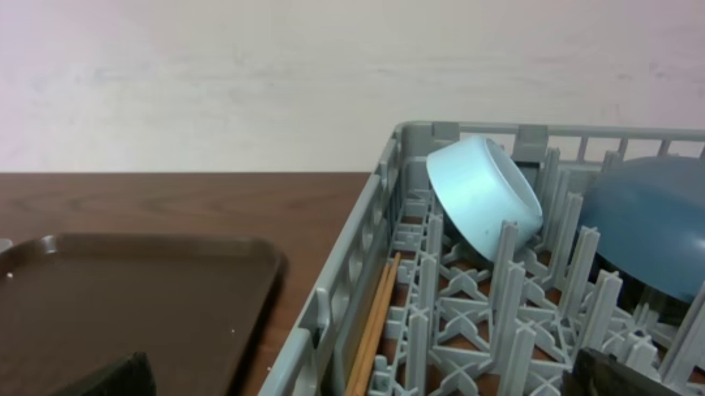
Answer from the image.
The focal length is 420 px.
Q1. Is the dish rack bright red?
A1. No, it's grey.

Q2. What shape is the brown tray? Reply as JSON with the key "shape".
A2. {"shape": "rectangular with rounded corners"}

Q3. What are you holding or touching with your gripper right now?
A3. I don't appear to be holding or touching anything.

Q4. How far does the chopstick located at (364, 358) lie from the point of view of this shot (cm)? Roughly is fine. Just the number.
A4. 29

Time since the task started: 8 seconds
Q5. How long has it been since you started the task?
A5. It has been 8 seconds since the task started.

